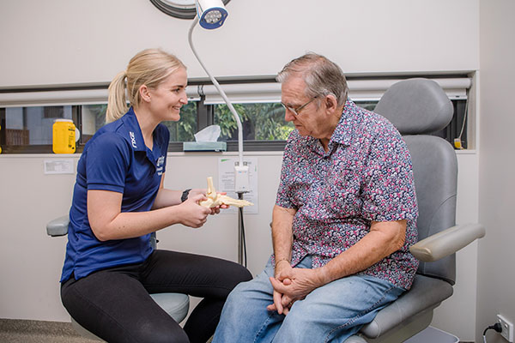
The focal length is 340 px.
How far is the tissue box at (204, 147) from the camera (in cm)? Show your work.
Endpoints: (182, 146), (226, 146)
Physical span ≈ 22.2 cm
Span in pixels = 226 - 182 = 44 px
Distance from the camera = focal length * physical span / span in pixels = 340 * 22.2 / 44 = 171.5 cm
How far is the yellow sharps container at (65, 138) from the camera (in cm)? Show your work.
Endpoints: (64, 119), (64, 153)
Physical span ≈ 18.9 cm
Span in pixels = 153 - 119 = 34 px
Distance from the camera = focal length * physical span / span in pixels = 340 * 18.9 / 34 = 189.0 cm
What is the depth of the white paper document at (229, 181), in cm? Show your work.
Endpoints: (233, 156), (233, 212)
Physical span ≈ 28.5 cm
Span in pixels = 212 - 156 = 56 px
Distance from the camera = focal length * physical span / span in pixels = 340 * 28.5 / 56 = 173.0 cm
